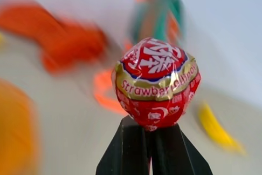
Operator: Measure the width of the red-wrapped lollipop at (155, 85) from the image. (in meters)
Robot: 0.027 meters
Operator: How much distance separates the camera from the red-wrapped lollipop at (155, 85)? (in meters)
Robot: 0.065 meters
